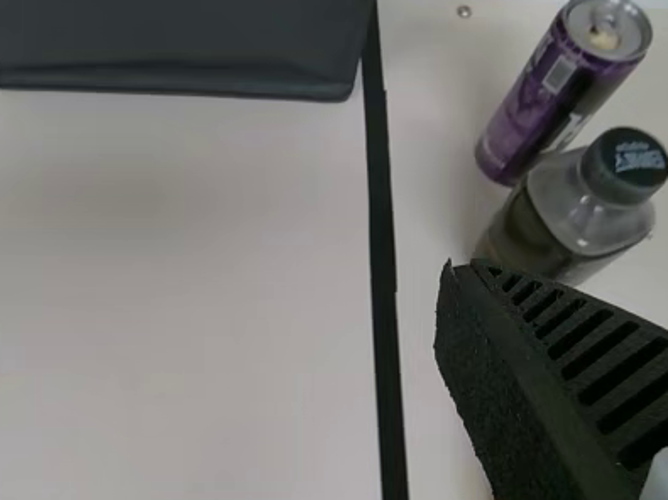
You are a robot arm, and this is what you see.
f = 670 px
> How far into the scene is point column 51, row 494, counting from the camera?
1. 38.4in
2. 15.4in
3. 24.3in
2. 15.4in
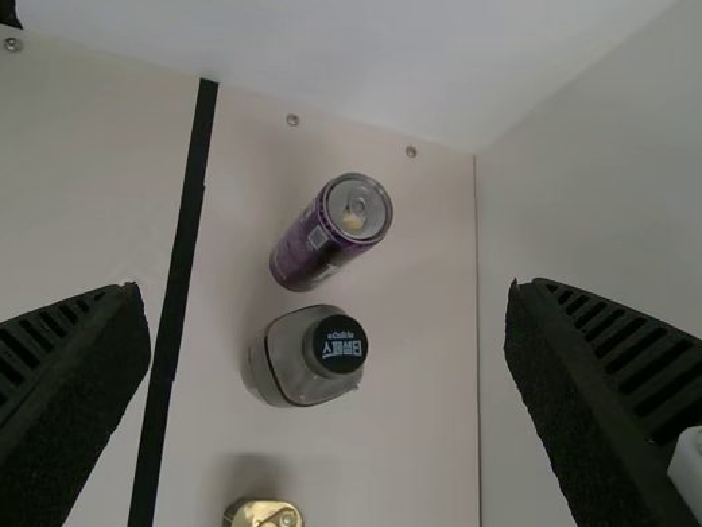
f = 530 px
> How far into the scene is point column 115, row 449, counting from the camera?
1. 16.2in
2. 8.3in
1. 16.2in
